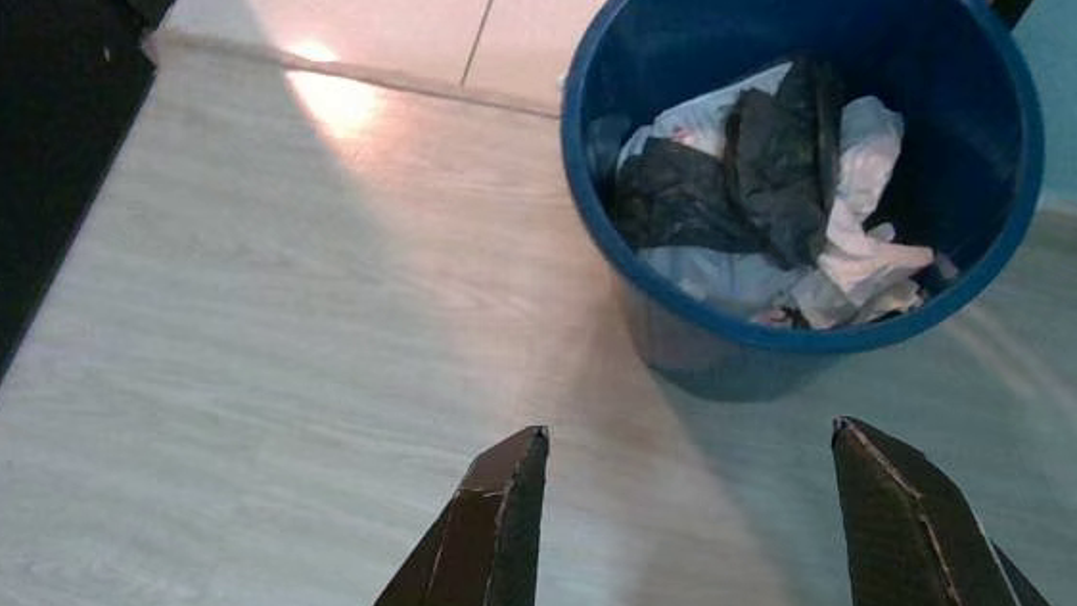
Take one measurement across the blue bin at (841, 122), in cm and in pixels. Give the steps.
True size ≈ 30.2 cm
Endpoints: (587, 226), (1018, 51)
Apparent size = √((1018 − 587)² + (226 − 51)²) = 465 px
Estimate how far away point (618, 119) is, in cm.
59.3
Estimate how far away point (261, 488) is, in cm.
70.2
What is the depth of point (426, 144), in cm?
81.5
